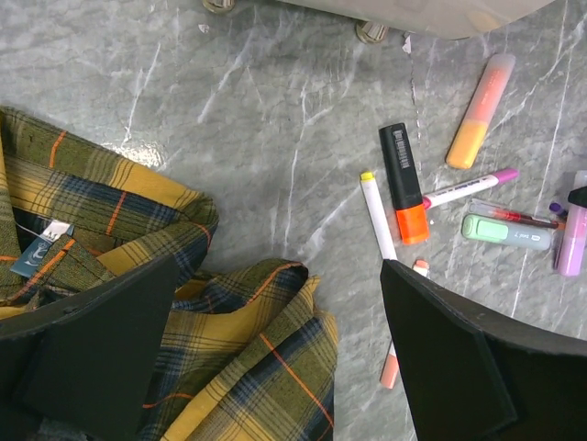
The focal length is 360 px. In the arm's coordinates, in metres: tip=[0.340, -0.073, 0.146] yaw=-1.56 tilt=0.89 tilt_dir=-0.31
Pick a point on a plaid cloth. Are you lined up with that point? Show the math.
Plaid cloth: pixel (245, 365)
Spot straight below the gripper: (221, 237)
Offset right in the image: about 0.007 m
Offset up in the image: about -0.080 m
Image right, in the arm's axes = (cos(yaw), sin(yaw)) = (cos(-1.56), sin(-1.56)) = (0.011, -1.000)
Image up, in the arm's axes = (-sin(yaw), cos(yaw)) = (1.000, 0.011)
Move = offset right * image right + offset up * image up = 0.007 * (0.011, -1.000) + (-0.080) * (1.000, 0.011) = (-0.080, -0.008) m
Goal = tip + move = (0.340, -0.073) + (-0.080, -0.008) = (0.260, -0.081) m
Distance to move = sqrt((-0.080)^2 + (-0.008)^2) = 0.080 m
Lined up (within 0.02 m)? 0.080 >= 0.02, so no
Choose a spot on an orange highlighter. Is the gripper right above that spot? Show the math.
Orange highlighter: pixel (471, 133)
Spot straight below the gripper: (221, 237)
Offset right in the image: about 0.225 m
Offset up in the image: about 0.094 m
Image right, in the arm's axes = (cos(yaw), sin(yaw)) = (cos(-1.56), sin(-1.56)) = (0.011, -1.000)
Image up, in the arm's axes = (-sin(yaw), cos(yaw)) = (1.000, 0.011)
Move = offset right * image right + offset up * image up = 0.225 * (0.011, -1.000) + 0.094 * (1.000, 0.011) = (0.096, -0.224) m
Goal = tip + move = (0.340, -0.073) + (0.096, -0.224) = (0.436, -0.297) m
Distance to move = sqrt(0.096^2 + (-0.224)^2) = 0.244 m
Lined up (within 0.02 m)? 0.244 >= 0.02, so no
